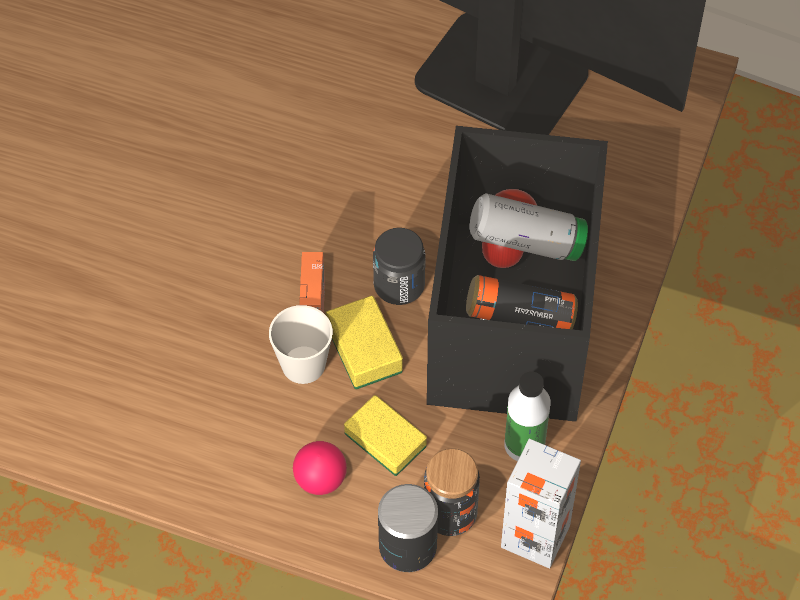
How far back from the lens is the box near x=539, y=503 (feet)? Depth: 7.6 feet.
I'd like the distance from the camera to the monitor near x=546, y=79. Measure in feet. Around 9.4 feet.
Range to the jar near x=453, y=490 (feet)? 7.8 feet.
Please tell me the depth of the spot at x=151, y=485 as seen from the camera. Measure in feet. It's 8.3 feet away.
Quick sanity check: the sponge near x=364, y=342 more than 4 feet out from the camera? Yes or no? Yes
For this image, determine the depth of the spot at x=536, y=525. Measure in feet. 7.8 feet.
